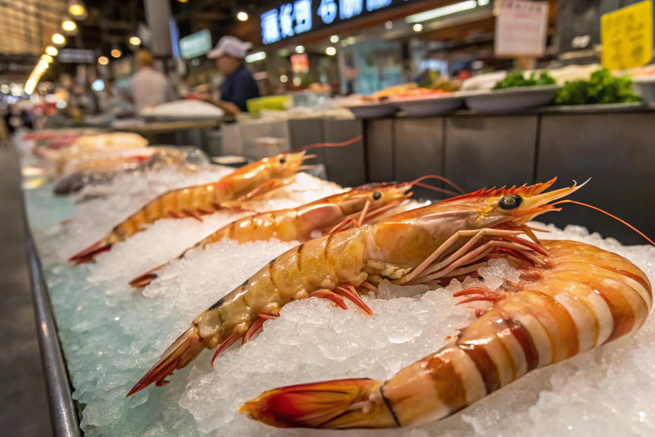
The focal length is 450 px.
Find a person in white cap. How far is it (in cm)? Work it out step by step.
Pixel: (234, 74)
Opposite edges: (228, 36), (238, 112)
Apparent size = sqrt((238 - 228)^2 + (112 - 36)^2) = 77 px
Real size ≈ 65.0 cm
Distance = focal length * real size / apparent size = 450 * 65.0 / 77 = 379.9 cm
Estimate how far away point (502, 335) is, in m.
0.67
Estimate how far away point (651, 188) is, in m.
1.27
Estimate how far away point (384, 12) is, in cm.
401.5
